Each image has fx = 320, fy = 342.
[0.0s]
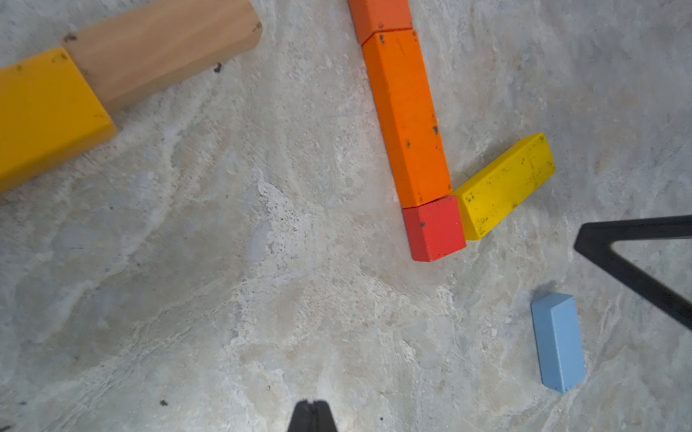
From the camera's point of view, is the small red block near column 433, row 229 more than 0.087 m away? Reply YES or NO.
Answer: YES
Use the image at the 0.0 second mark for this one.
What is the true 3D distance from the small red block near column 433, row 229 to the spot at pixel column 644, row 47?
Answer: about 0.326 m
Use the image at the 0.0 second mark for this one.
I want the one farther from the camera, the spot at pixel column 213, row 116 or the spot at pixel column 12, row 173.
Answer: the spot at pixel column 213, row 116
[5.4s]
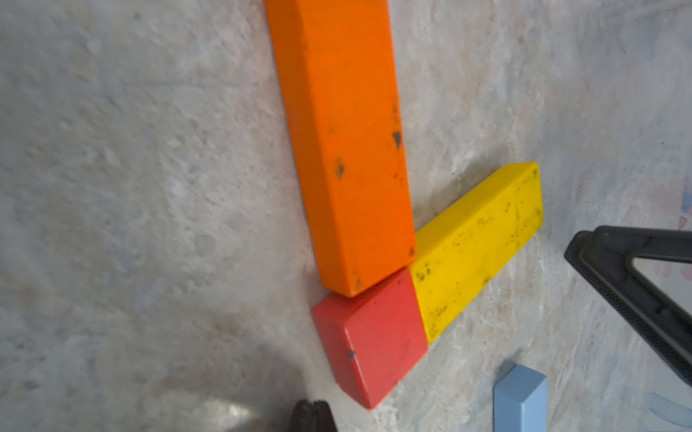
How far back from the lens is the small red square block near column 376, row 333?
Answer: about 0.092 m
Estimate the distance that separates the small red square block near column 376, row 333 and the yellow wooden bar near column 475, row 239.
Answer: about 0.054 m
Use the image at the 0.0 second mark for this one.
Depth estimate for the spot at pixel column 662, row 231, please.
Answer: about 0.171 m
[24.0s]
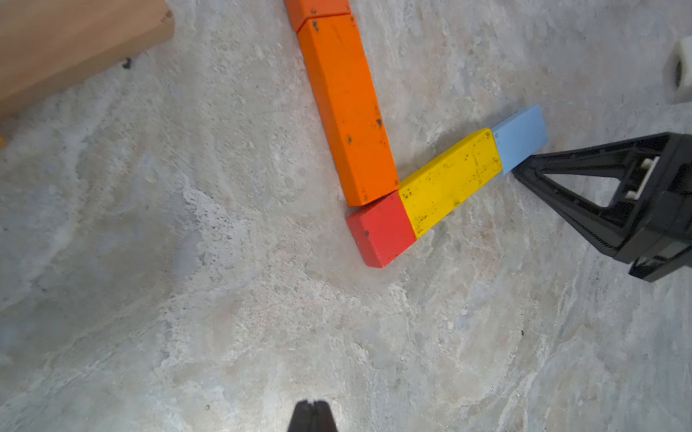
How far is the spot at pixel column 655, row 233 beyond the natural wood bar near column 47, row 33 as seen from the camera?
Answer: about 0.083 m
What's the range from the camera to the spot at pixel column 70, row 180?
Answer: about 0.114 m
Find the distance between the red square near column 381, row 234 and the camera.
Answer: about 0.175 m
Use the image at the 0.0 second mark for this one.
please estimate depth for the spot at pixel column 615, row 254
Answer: about 0.182 m
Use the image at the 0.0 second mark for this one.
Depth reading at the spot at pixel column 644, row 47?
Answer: about 0.346 m
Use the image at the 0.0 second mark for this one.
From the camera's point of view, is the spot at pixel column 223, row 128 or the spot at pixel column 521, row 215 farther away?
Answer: the spot at pixel column 521, row 215
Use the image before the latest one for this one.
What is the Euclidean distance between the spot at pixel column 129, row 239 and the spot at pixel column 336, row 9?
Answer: about 0.067 m
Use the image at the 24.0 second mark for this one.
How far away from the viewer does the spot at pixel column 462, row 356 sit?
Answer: about 0.228 m
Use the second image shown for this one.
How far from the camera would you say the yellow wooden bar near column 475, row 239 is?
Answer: about 0.122 m
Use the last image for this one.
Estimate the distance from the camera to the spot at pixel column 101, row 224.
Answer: about 0.118 m
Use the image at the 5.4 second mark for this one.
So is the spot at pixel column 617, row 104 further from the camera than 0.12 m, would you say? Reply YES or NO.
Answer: YES
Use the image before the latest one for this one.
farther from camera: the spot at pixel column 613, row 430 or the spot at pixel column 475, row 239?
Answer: the spot at pixel column 613, row 430
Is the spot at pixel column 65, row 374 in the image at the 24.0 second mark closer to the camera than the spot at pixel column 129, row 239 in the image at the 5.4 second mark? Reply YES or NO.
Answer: NO
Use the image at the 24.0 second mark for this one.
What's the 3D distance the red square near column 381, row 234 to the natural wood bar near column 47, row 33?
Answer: about 0.157 m
